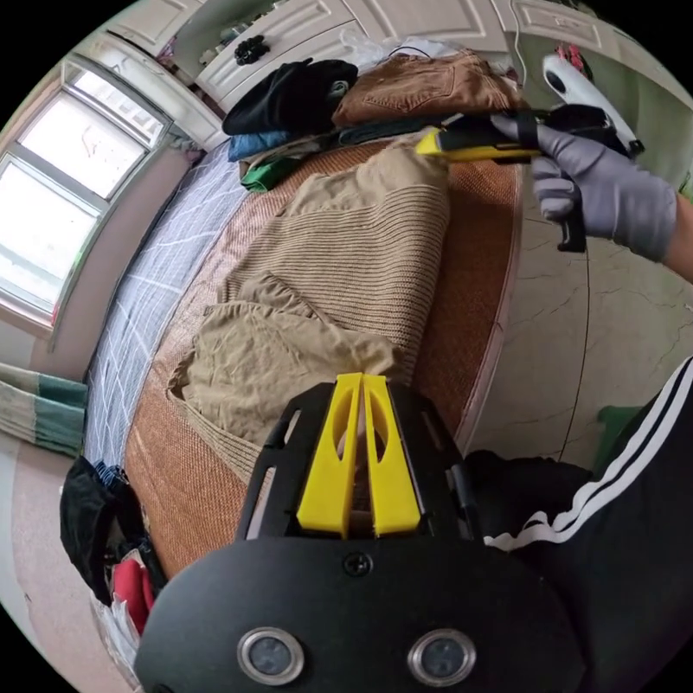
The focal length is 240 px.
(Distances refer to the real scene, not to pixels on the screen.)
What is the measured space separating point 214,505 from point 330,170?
1.125 metres

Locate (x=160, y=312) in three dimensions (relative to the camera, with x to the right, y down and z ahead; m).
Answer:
(-1.014, -0.212, 1.114)

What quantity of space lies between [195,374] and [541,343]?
62.76 inches

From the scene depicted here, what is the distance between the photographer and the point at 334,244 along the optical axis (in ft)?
1.814

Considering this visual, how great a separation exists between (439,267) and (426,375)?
0.205 metres

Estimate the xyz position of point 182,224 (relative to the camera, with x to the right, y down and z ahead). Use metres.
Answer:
(-1.378, -1.058, 1.664)

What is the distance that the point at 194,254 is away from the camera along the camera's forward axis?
116.2 cm

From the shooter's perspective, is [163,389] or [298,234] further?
[163,389]

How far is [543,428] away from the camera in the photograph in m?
0.942

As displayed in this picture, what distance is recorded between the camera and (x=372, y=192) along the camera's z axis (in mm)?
565

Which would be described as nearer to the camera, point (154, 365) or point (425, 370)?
point (425, 370)

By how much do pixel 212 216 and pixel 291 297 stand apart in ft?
3.972

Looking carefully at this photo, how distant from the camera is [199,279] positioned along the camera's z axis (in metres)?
0.965

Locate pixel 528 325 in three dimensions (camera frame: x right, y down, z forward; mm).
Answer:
(1028, -148, 1155)

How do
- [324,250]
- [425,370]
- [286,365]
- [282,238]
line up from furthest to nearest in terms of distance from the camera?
1. [282,238]
2. [324,250]
3. [286,365]
4. [425,370]

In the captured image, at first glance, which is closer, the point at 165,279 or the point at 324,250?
the point at 324,250

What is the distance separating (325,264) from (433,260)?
0.775 feet

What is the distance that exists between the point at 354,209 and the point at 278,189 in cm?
56.3

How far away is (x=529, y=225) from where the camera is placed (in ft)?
4.342

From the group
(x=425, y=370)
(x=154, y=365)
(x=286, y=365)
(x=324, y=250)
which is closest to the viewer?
(x=425, y=370)

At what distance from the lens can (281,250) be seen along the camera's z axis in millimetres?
660

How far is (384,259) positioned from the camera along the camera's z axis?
458mm

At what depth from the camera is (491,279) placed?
1.255ft
